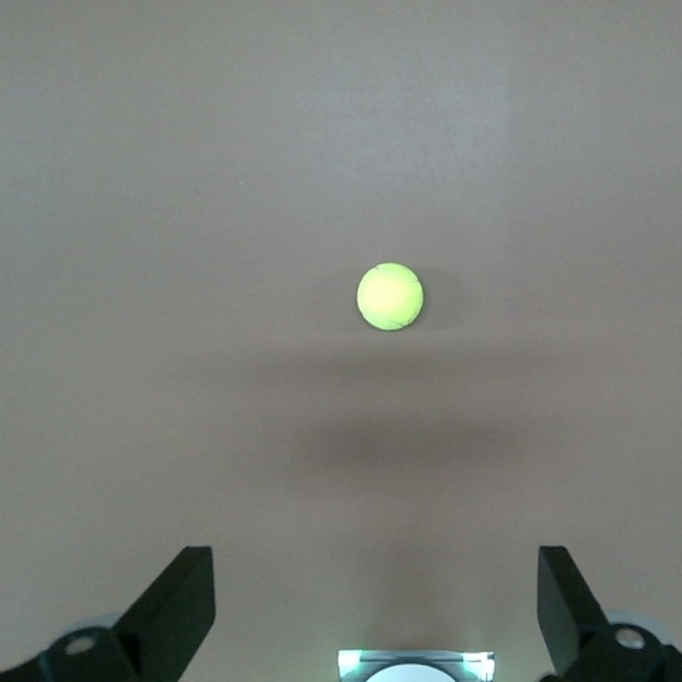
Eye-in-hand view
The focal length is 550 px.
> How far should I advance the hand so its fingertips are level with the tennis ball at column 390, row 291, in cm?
37.5 centimetres.
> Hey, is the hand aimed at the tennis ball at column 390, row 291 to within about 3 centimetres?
No.
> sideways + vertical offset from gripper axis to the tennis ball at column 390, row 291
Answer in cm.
Left by 1.2 centimetres, up by 8.3 centimetres.
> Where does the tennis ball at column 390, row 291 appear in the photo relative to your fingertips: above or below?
Above.
